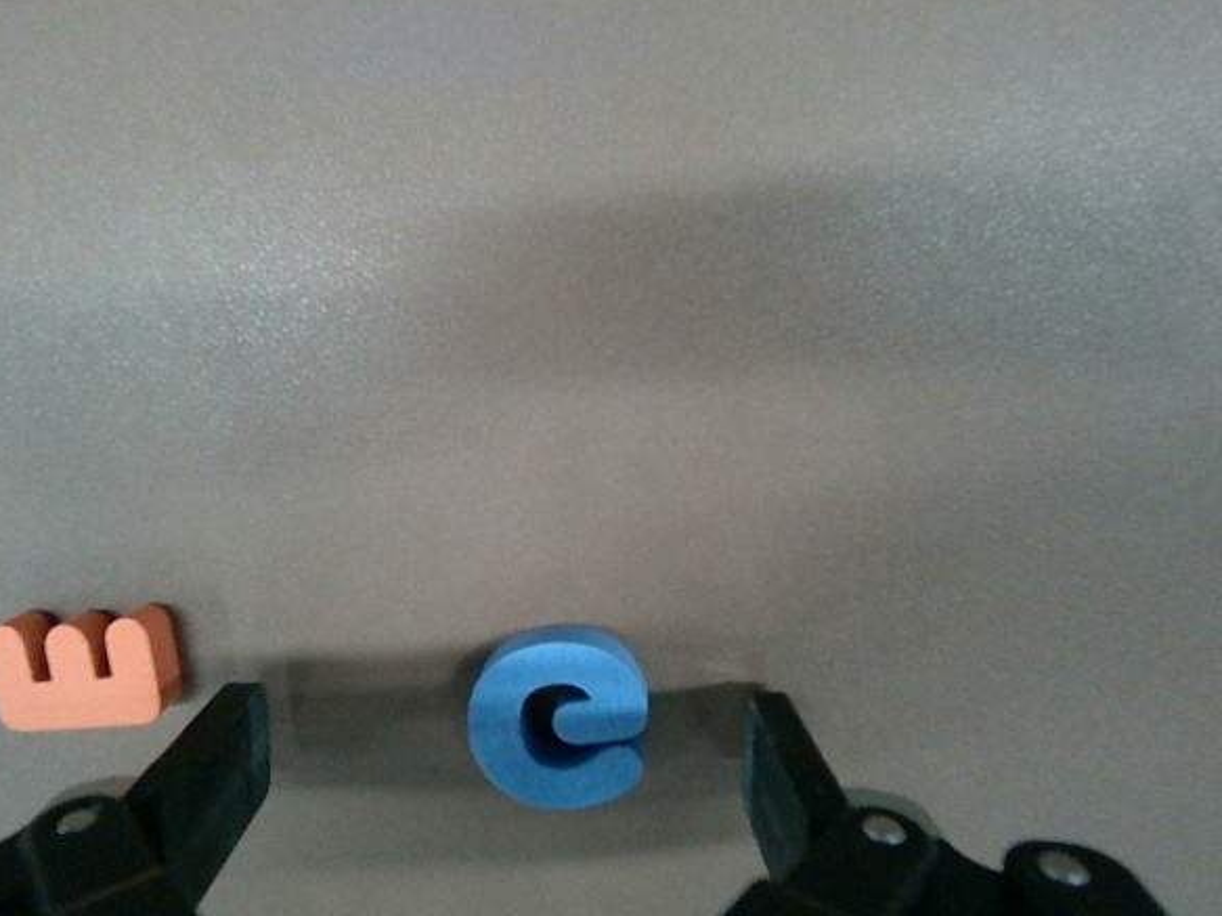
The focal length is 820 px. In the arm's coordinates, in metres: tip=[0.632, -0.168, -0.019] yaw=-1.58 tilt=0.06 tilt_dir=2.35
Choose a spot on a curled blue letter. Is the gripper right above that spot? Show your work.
Curled blue letter: at (558, 707)
Where the gripper would land: (506, 729)
Offset right in the picture ≈ 0.012 m
Offset up in the picture ≈ 0.015 m
Picture right, in the arm's axes = (cos(yaw), sin(yaw)) = (cos(-1.58), sin(-1.58)) = (-0.009, -1.000)
Picture up, in the arm's axes = (-sin(yaw), cos(yaw)) = (1.000, -0.009)
Move = offset right · picture right + offset up · picture up = 0.012 · (-0.009, -1.000) + 0.015 · (1.000, -0.009) = (0.015, -0.012) m
New position = tip + move = (0.632, -0.168) + (0.015, -0.012) = (0.647, -0.180) m
Distance to move = √(0.015² + (-0.012)²) = 0.019 m
Lined up (within 0.02 m)? 0.019 < 0.02, so yes
